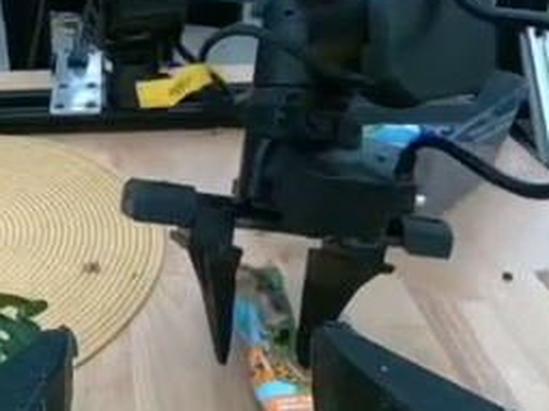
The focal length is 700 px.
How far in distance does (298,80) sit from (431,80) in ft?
0.246

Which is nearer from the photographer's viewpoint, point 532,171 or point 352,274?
point 352,274

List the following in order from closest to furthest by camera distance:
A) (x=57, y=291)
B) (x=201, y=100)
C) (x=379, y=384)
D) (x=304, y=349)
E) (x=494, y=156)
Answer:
(x=379, y=384) → (x=304, y=349) → (x=57, y=291) → (x=494, y=156) → (x=201, y=100)

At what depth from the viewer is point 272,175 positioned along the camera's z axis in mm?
368

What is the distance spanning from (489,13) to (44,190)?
1.229ft

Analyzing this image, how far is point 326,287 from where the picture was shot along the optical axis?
0.401 meters

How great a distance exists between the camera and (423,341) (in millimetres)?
452

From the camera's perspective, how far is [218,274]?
1.249 feet

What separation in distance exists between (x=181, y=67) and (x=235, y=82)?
6.2 cm

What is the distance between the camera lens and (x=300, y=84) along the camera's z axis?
0.369 meters

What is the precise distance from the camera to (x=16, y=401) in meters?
0.074

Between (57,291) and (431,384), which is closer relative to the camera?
(431,384)

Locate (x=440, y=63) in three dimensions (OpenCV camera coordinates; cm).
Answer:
(6.7, -6.0, 31.8)

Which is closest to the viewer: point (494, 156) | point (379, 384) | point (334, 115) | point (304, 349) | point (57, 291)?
point (379, 384)

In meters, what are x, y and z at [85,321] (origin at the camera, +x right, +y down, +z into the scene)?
(-0.119, 0.074, 0.428)

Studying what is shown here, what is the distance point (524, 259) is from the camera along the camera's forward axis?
0.540 metres

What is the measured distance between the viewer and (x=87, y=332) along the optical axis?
0.418 meters

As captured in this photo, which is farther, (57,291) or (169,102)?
(169,102)

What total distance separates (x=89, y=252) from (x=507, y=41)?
0.453m

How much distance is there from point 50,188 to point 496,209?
1.176ft

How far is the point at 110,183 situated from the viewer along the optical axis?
57.5 centimetres

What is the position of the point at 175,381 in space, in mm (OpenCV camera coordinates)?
(-57, 101, 395)

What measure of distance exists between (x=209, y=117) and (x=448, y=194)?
237mm
